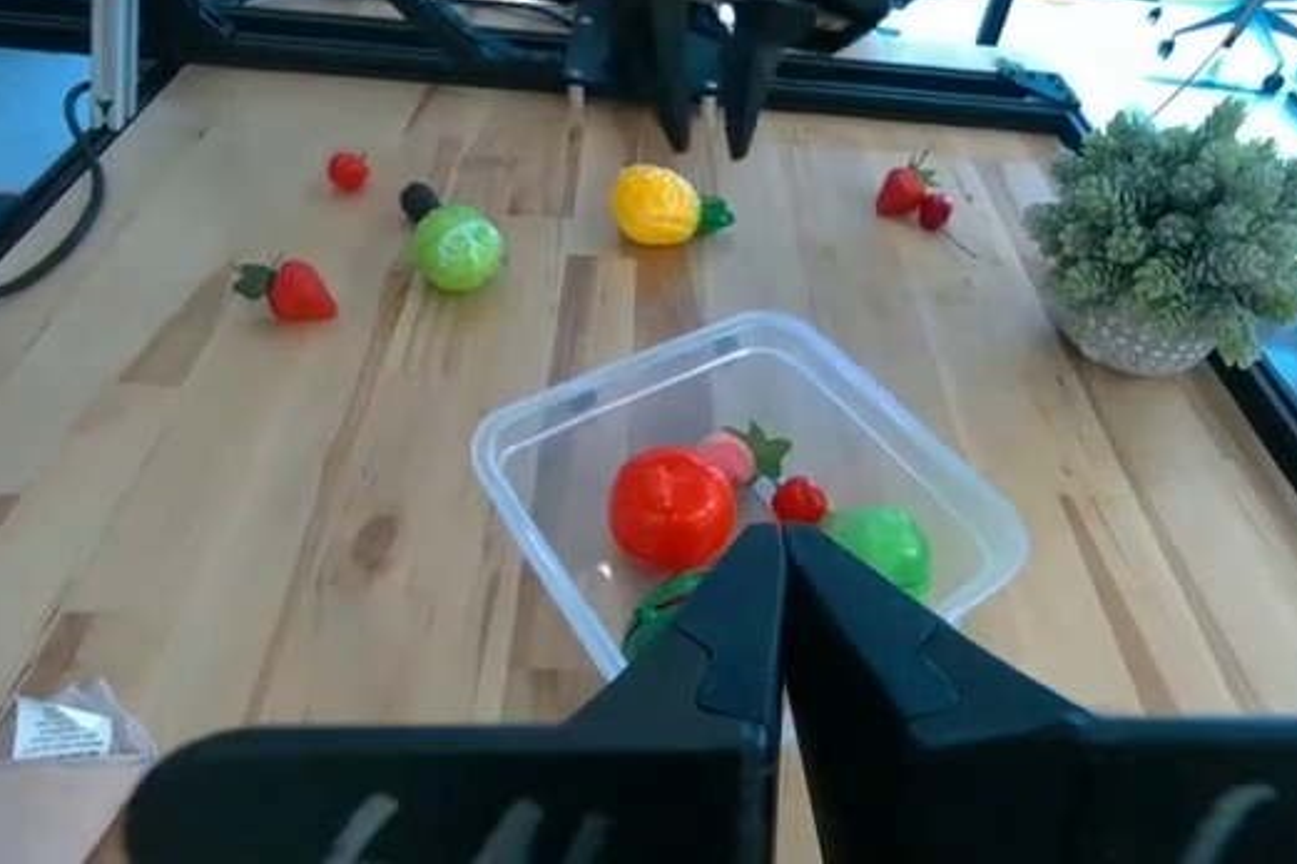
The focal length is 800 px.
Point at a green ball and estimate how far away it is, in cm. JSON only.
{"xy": [456, 240], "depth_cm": 45.4}
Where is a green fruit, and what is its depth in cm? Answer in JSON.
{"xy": [877, 531], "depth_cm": 31.5}
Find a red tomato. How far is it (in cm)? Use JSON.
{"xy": [673, 499], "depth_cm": 33.3}
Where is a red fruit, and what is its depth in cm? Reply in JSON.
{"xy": [290, 287], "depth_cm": 43.0}
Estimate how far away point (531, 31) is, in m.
0.701
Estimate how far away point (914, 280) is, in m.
0.543
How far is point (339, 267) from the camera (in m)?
0.483
